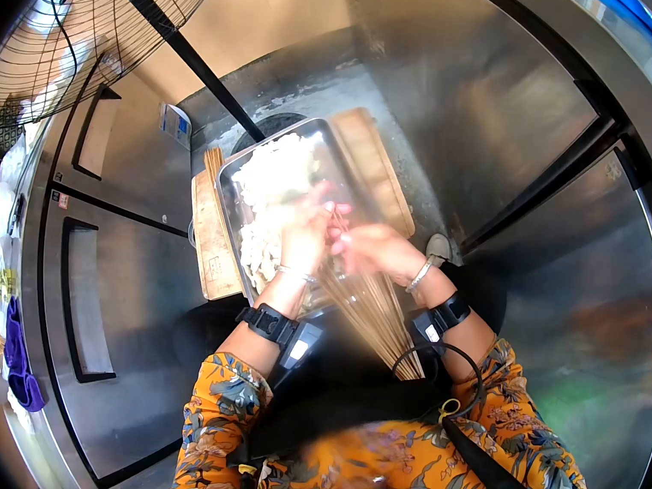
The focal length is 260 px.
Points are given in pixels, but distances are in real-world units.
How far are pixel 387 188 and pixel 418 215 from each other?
1.277 feet

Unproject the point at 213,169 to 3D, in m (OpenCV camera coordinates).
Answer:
(-0.279, -0.185, 0.592)

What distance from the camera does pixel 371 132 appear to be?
540 mm

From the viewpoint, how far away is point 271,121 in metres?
1.023

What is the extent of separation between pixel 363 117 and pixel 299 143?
0.545ft

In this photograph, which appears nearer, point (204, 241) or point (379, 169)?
point (379, 169)

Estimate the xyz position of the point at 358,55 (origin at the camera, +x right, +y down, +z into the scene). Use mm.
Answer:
(127, -844, 947)

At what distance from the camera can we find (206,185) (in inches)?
24.37

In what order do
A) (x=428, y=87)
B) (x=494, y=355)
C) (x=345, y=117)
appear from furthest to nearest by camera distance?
1. (x=345, y=117)
2. (x=428, y=87)
3. (x=494, y=355)

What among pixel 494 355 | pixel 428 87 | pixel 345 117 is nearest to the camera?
pixel 494 355

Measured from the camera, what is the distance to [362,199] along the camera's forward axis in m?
0.513

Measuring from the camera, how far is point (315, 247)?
0.324 metres

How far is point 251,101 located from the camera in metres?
1.045

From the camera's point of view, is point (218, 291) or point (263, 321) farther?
point (218, 291)

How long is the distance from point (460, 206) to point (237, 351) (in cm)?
54.4

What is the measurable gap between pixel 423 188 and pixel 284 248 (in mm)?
697

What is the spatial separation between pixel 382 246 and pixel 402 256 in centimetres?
2.9

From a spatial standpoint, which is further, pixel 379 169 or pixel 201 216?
pixel 201 216

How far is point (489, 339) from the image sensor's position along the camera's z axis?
0.286 meters

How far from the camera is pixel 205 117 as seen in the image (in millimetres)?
1020

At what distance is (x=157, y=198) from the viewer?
2.232 feet

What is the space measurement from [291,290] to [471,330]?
235mm

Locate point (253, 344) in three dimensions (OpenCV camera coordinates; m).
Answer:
(-0.086, 0.114, 0.282)
